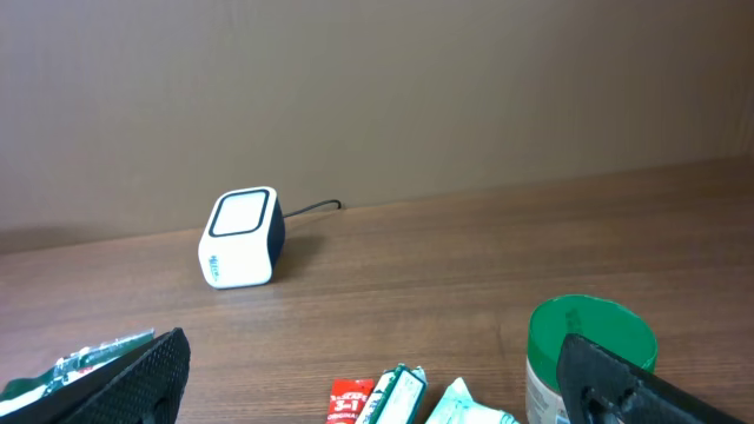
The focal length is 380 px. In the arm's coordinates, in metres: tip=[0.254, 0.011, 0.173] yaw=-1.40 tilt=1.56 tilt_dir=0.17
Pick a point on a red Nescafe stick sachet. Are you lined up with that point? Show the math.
Red Nescafe stick sachet: at (351, 390)
Spot straight below the gripper: below the image
Error right in the image ≈ -0.044 m
Error up in the image ≈ 0.131 m
Image right, in the arm's axes = (cos(yaw), sin(yaw)) = (cos(-1.40), sin(-1.40)) = (0.170, -0.985)
Image up, in the arm's axes = (-sin(yaw), cos(yaw)) = (0.985, 0.170)
Move = error right × image right + error up × image up = -0.044 × (0.170, -0.985) + 0.131 × (0.985, 0.170) = (0.122, 0.066) m
Goal = tip + move = (0.254, 0.011) + (0.122, 0.066) = (0.376, 0.077) m
Length of the move = √(0.122² + 0.066²) = 0.139 m
Lined up (within 0.02 m)? 0.139 ≥ 0.02, so no
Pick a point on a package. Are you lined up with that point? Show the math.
Package: at (451, 408)
Spot straight below the gripper: below the image
Error right in the image ≈ 0.027 m
Error up in the image ≈ 0.102 m
Image right, in the arm's axes = (cos(yaw), sin(yaw)) = (cos(-1.40), sin(-1.40)) = (0.170, -0.985)
Image up, in the arm's axes = (-sin(yaw), cos(yaw)) = (0.985, 0.170)
Move = error right × image right + error up × image up = 0.027 × (0.170, -0.985) + 0.102 × (0.985, 0.170) = (0.105, -0.009) m
Goal = tip + move = (0.254, 0.011) + (0.105, -0.009) = (0.359, 0.002) m
Length of the move = √(0.105² + (-0.009)²) = 0.105 m
Lined up (within 0.02 m)? 0.105 ≥ 0.02, so no
